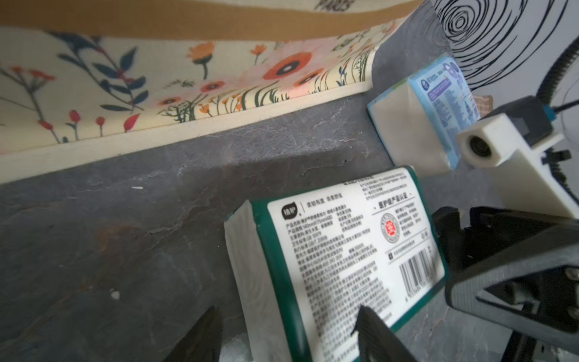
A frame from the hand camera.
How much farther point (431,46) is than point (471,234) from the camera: 21.3 centimetres.
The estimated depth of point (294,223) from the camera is 11.0 centimetres.
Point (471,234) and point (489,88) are 45.2 centimetres apart.
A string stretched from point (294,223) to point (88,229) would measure 10.4 centimetres.
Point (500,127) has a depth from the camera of 16.3 centimetres.
